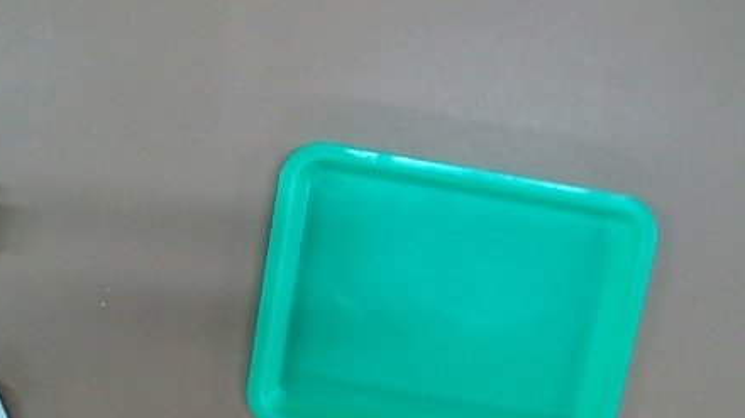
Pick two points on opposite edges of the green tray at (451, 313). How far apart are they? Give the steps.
Actual size ≈ 33.2 cm
Edge pixels: (265, 281), (633, 343)
Size in the image = √((633 - 265)² + (343 - 281)²) = 373 px
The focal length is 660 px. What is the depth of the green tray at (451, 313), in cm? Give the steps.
Distance from the camera = focal length × actual size / size in the image = 660 × 33.2 / 373 = 58.7 cm
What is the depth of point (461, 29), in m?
0.571
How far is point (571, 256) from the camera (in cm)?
59.9
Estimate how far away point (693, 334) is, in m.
0.608
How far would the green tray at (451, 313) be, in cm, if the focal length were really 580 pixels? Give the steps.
Distance from the camera = focal length × actual size / size in the image = 580 × 33.2 / 373 = 51.6 cm
